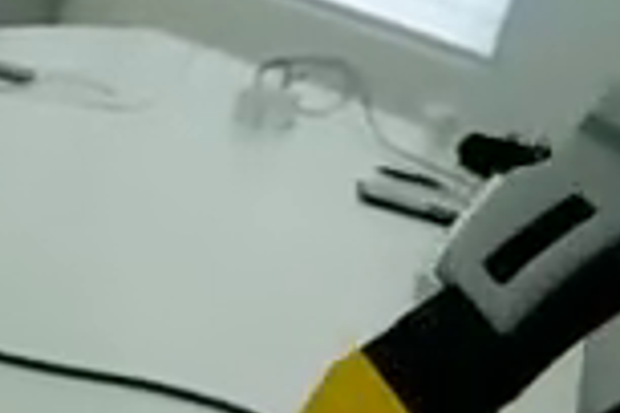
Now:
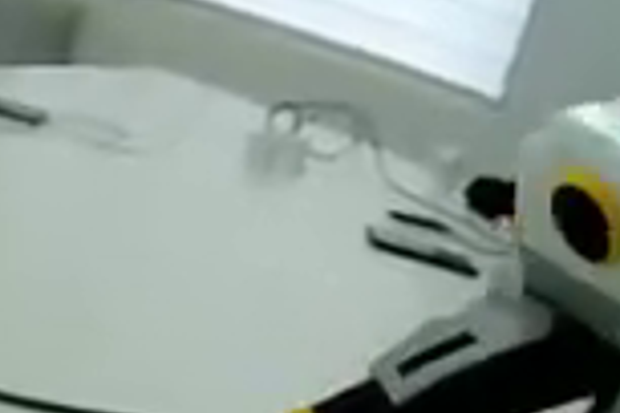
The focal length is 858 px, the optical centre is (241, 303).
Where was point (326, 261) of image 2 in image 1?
[317, 216]
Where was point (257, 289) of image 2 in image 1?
[247, 245]
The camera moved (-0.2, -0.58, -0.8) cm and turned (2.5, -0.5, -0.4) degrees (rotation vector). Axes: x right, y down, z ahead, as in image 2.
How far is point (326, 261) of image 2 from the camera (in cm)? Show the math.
Match in image 1: (317, 216)
Lens distortion: small
Corrected for the turn = (317, 216) rotated by (-2.5, 0.5, 0.4) degrees = (325, 254)
Shift in y = 254 − 261 = -7 px, too small to triangulate
Depth by eye ≈ 104.3 cm
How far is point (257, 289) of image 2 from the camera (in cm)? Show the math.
Match in image 1: (247, 245)
Lens distortion: small
Corrected for the turn = (247, 245) rotated by (-2.5, 0.5, 0.4) degrees = (255, 283)
Shift in y = 283 − 289 = -6 px, too small to triangulate
Depth by eye ≈ 87.8 cm
